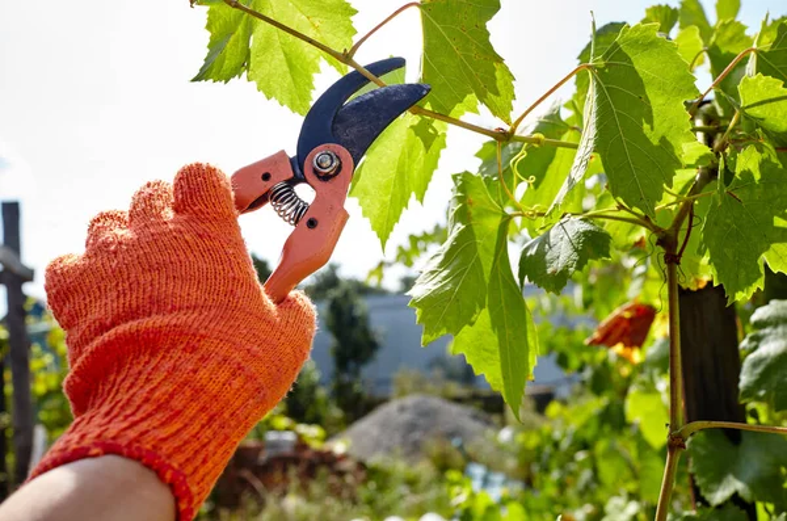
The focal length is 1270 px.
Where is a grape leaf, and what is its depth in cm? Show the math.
Pixel: (510, 324)
Opposite edges: (503, 222), (518, 416)
Apparent span = √((518 - 503)² + (416 - 222)²) = 195 px
True span ≈ 11.1 cm
Distance = focal length × true span / apparent span = 1270 × 11.1 / 195 = 72.3 cm
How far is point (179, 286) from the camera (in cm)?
61.3
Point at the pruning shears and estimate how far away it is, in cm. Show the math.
Pixel: (322, 168)
Opposite edges: (266, 291), (390, 58)
Apparent span = √((390 - 266)² + (291 - 58)²) = 264 px
True span ≈ 14.6 cm
Distance = focal length × true span / apparent span = 1270 × 14.6 / 264 = 70.2 cm
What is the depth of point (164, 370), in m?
0.584
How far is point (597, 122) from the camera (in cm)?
64.8
